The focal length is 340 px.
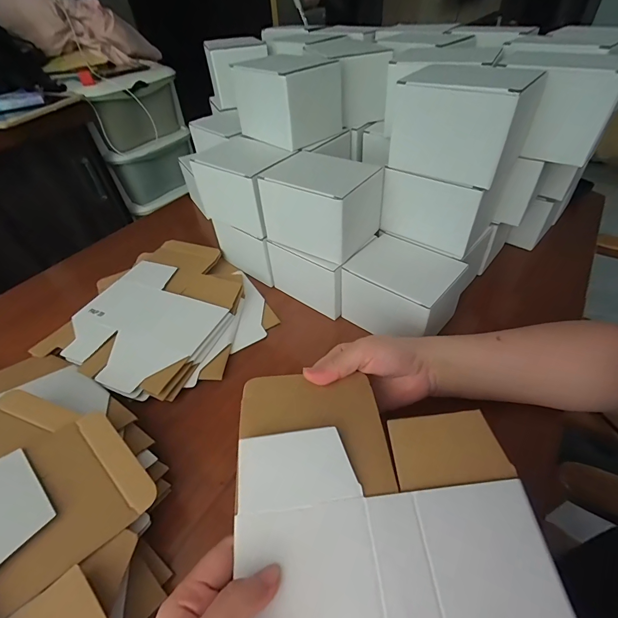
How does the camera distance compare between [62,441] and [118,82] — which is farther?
[118,82]

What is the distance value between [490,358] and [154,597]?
335 mm

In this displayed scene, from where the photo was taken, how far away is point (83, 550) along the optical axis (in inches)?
9.48

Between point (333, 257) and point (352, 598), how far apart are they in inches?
12.11

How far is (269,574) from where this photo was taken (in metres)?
0.203

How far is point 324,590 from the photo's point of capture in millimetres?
199

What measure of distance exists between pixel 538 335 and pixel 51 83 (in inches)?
52.20

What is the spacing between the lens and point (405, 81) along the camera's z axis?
0.334 metres

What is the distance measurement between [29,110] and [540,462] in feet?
4.294

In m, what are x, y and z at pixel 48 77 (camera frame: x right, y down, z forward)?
(-0.725, -0.644, 1.005)

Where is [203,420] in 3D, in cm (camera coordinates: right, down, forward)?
(-11.1, 11.9, 36.2)

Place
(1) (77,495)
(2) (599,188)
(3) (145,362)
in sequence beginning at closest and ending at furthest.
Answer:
(1) (77,495) → (3) (145,362) → (2) (599,188)

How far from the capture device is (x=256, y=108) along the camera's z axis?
1.503 ft

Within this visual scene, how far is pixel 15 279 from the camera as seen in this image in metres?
1.025

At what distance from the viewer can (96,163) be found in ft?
3.573

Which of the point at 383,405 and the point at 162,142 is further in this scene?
the point at 162,142

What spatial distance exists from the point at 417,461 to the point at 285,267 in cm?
29.2

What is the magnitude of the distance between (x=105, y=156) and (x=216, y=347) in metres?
1.006

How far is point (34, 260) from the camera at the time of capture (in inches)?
41.15

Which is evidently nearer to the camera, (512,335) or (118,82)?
(512,335)

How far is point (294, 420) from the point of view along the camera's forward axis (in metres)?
0.271

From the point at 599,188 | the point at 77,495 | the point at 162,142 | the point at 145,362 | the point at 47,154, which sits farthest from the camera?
the point at 599,188

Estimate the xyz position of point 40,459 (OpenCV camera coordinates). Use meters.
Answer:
(-0.223, 0.126, 0.289)
